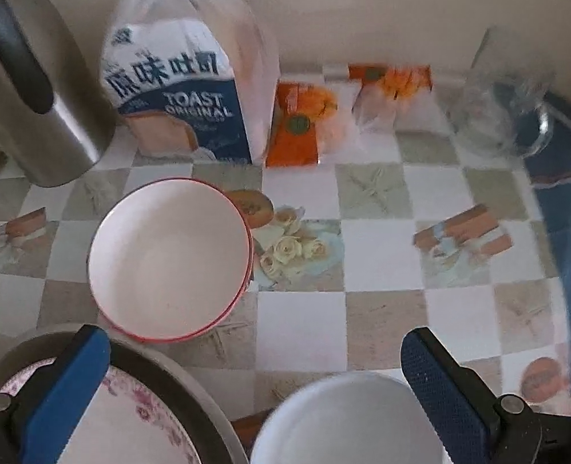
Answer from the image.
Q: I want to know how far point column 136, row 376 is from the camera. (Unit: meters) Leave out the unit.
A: 0.192
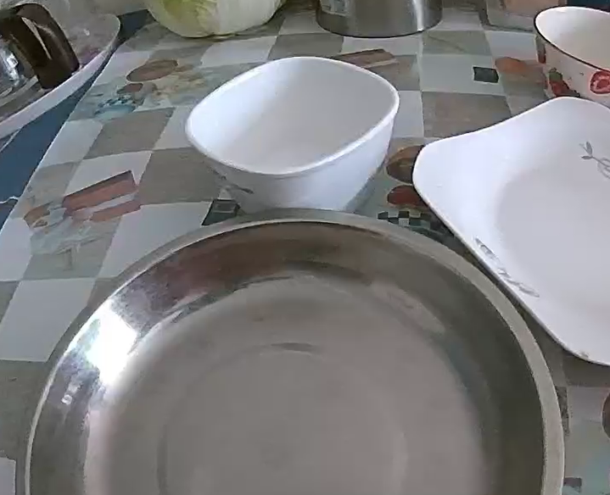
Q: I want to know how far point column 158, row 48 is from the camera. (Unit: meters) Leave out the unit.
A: 0.519
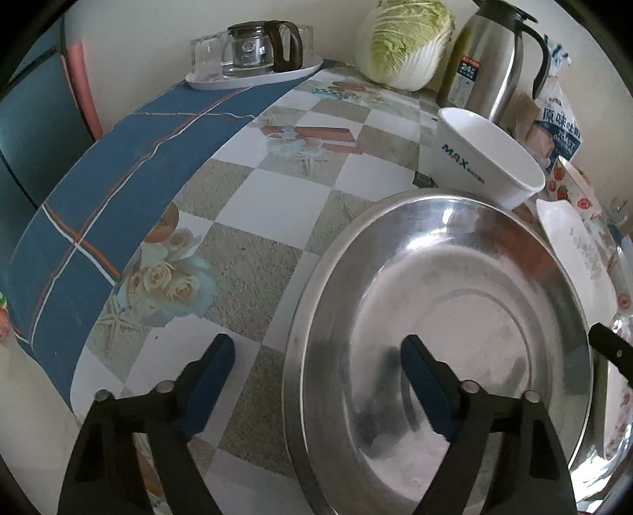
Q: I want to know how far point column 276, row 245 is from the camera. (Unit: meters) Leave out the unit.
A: 0.149
